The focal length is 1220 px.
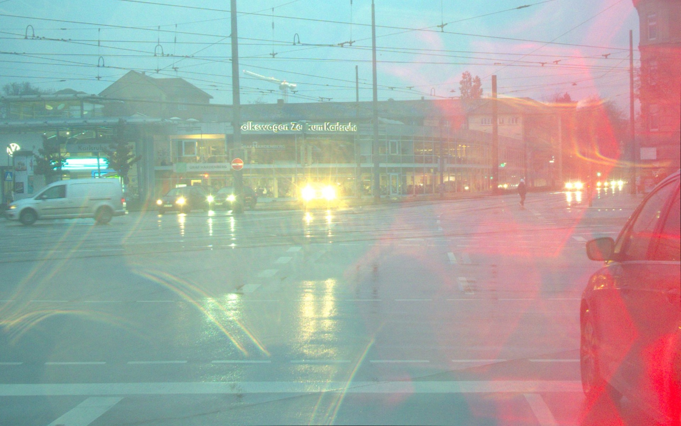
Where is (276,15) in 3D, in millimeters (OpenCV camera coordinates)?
(-3035, -9480, 60038)

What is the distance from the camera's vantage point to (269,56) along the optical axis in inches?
2373

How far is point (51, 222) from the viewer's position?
48791mm

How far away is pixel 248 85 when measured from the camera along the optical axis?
2377 inches

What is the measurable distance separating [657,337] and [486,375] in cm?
494

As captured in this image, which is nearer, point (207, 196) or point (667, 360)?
point (667, 360)

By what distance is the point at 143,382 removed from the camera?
9539 mm

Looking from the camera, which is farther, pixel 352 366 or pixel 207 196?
pixel 207 196

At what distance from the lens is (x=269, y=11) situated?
60.0 metres

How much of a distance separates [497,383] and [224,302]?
168 feet

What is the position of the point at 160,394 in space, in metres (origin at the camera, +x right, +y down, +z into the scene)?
(-1.32, 1.37, 9.05)

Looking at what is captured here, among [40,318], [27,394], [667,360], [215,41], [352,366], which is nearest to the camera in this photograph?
[667,360]

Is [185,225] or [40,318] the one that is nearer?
[40,318]

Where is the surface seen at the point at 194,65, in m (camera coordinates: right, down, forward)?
(-7.13, -7.02, 60.09)

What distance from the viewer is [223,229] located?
60.5m

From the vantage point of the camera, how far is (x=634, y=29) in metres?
13.5

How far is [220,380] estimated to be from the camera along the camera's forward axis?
382 inches

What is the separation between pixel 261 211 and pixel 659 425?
55.9 m

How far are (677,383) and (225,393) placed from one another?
472cm

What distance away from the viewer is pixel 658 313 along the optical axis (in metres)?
5.11

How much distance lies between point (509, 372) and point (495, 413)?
1928mm

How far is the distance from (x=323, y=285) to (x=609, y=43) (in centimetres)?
4761

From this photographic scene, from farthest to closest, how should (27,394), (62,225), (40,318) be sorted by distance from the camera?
(62,225)
(40,318)
(27,394)
